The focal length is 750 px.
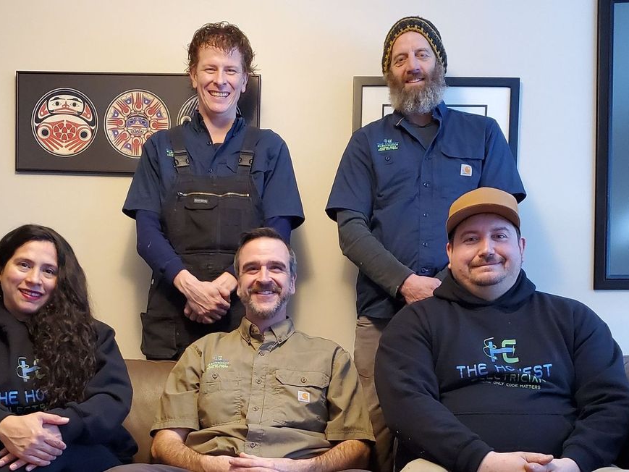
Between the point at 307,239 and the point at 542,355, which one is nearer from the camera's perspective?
the point at 542,355

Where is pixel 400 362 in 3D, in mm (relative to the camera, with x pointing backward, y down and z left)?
(-2334, 388, -264)

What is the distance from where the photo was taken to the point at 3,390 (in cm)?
229

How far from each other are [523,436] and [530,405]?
10 cm

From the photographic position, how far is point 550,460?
6.89 feet

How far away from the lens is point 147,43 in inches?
130

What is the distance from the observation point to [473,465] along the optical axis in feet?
6.87

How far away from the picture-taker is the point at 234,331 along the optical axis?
2667mm

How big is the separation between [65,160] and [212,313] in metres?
1.06

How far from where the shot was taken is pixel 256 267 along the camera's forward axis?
8.53 feet

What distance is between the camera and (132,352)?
10.8 ft

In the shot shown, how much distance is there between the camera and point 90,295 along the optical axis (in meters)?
3.29

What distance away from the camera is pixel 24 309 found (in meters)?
2.41

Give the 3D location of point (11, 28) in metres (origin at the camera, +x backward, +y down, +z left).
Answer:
(-3.31, -0.93, 1.35)

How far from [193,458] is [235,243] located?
2.87 feet

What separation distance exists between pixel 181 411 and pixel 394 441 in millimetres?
742

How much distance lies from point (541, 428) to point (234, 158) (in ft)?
4.93

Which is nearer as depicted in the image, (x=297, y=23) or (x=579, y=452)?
(x=579, y=452)

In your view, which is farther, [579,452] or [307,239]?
[307,239]

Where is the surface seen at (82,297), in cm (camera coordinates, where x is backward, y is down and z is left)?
(-251, 21, 78)

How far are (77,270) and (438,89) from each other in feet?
4.98
